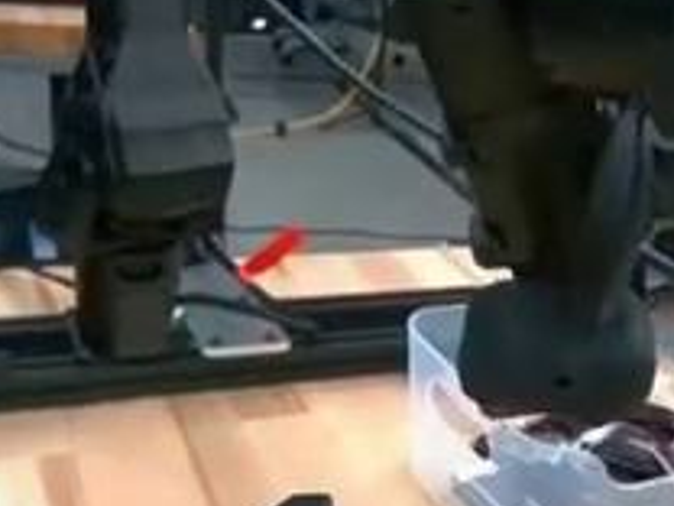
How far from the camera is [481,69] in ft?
1.122

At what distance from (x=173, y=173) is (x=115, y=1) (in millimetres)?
81

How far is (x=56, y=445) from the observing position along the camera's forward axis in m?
0.532

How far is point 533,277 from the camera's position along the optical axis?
37.5cm

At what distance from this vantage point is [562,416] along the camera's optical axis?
13.60 inches

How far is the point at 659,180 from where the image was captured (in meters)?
0.365

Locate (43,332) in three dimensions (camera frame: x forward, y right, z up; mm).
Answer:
(602, -160, -45)

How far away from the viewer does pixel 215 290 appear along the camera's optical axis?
2.103 feet

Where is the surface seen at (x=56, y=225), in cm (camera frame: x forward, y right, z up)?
(55.6, -14.0, 1.2)

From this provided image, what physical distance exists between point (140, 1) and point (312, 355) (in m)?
0.212

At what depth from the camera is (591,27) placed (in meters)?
0.296

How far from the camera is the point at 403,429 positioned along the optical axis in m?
0.566

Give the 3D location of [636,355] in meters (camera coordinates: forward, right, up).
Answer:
(0.337, 0.098, -0.033)

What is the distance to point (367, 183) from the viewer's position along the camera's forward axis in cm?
365.0

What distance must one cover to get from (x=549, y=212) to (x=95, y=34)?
255 mm

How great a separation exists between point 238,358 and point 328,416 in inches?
2.42
